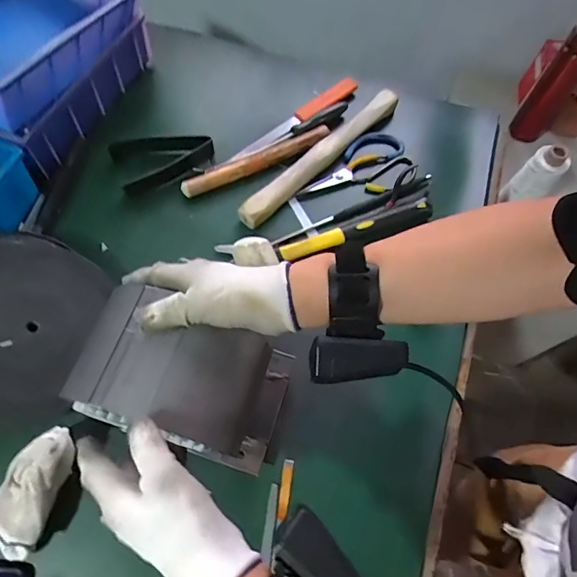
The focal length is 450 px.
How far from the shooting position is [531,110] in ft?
3.310

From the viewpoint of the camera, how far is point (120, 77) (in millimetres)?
698

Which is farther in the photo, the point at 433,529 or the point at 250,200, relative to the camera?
the point at 250,200

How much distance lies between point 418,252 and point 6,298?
0.445 metres

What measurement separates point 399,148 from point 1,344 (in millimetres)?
613

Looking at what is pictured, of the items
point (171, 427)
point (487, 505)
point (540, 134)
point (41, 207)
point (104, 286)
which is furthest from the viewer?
point (540, 134)

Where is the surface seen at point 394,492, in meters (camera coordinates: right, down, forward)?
(0.124, 0.238, 0.527)

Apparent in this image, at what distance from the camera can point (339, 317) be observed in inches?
13.13

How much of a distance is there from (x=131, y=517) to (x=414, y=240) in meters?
0.262

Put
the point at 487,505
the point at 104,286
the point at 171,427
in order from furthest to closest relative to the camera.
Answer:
the point at 487,505 > the point at 104,286 > the point at 171,427

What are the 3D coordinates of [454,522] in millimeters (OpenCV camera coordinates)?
(329, 463, 893)

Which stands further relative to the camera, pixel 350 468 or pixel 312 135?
pixel 312 135

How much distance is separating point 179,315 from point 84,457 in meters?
0.121

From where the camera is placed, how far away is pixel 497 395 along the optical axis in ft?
4.675

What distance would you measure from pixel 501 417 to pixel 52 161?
139.6 centimetres

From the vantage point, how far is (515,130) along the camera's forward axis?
1.067 m

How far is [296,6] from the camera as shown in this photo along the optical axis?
0.909 metres

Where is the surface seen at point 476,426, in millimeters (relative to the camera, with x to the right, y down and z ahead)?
(587, 432, 1412)

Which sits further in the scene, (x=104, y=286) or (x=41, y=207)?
(x=41, y=207)

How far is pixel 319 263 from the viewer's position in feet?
1.089

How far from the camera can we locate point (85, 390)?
13.43 inches

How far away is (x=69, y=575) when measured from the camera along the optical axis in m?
0.452

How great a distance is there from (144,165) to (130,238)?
125 millimetres
